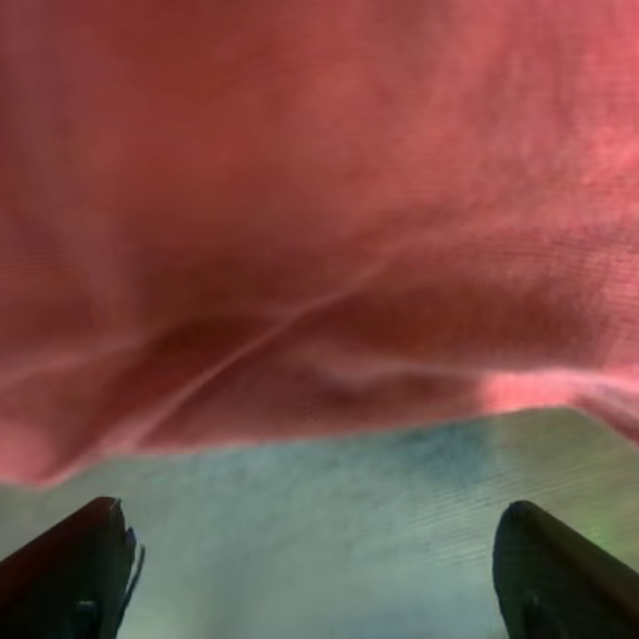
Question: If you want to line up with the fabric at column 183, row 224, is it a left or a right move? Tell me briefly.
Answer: From what I can see, left.

